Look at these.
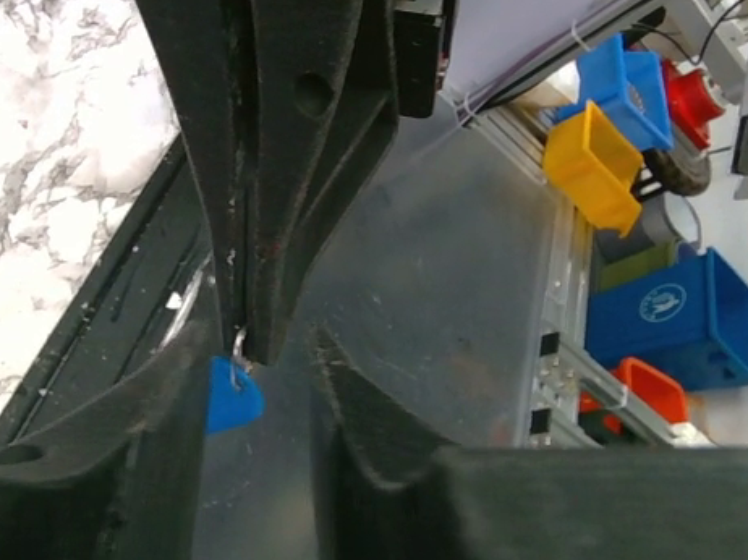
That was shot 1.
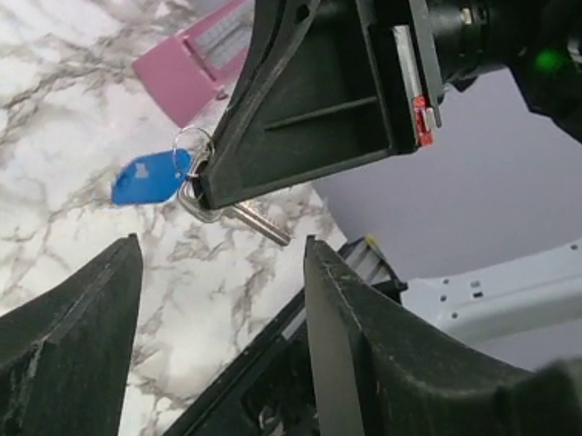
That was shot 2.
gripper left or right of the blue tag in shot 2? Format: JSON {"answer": "right"}
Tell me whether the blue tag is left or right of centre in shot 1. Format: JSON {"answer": "left"}
